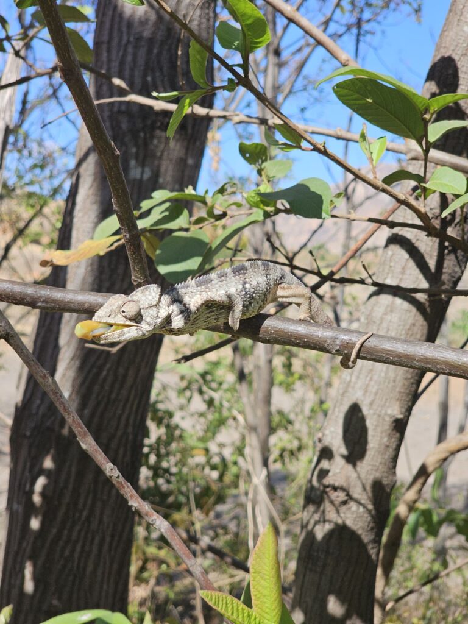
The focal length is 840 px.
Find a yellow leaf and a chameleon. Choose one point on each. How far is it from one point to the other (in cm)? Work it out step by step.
Yellow leaf: at (78, 252), depth ≈ 59.6 cm
Chameleon: at (200, 303), depth ≈ 55.8 cm
Difference in the image plane ≈ 9.6 cm
Depth difference = 59.6 − 55.8 = 3.8 cm
Total distance = √(difference in the image plane² + depth difference²) = √(9.6² + 3.8²) = 10.3 cm
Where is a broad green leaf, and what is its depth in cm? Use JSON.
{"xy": [382, 78], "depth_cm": 46.3}
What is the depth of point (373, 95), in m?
0.492
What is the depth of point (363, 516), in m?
0.666
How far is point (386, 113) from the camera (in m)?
0.501
